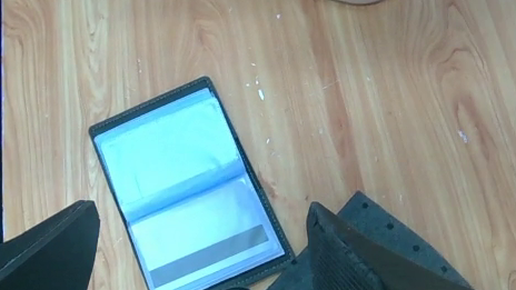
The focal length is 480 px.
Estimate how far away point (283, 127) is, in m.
0.37
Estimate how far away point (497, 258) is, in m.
0.33
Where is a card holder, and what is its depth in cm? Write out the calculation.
Pixel: (188, 199)
Edge pixels: (144, 103), (227, 289)
Apparent span = sqrt((227 - 144)^2 + (289 - 103)^2) = 204 px
Physical span: about 15.4 cm
Distance from the camera = focal length * physical span / apparent span = 480 * 15.4 / 204 = 36.2 cm
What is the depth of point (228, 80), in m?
0.38
